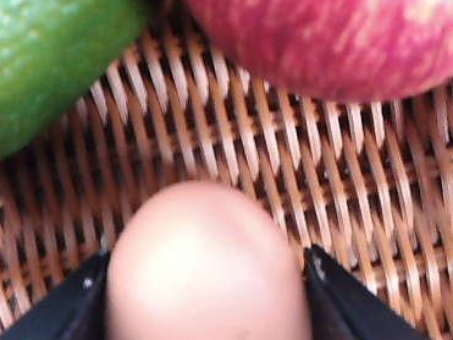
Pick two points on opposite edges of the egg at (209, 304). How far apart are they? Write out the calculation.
True span ≈ 4.0 cm
Edge pixels: (106, 304), (307, 304)
Span in pixels = 307 - 106 = 201 px
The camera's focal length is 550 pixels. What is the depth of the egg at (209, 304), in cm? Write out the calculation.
Depth = focal length * true span / span in pixels = 550 * 4.0 / 201 = 10.9 cm
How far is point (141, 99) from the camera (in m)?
0.139
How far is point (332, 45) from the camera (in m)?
0.078
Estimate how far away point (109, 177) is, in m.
0.140
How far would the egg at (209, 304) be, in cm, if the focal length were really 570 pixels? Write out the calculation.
Depth = focal length * true span / span in pixels = 570 * 4.0 / 201 = 11.3 cm
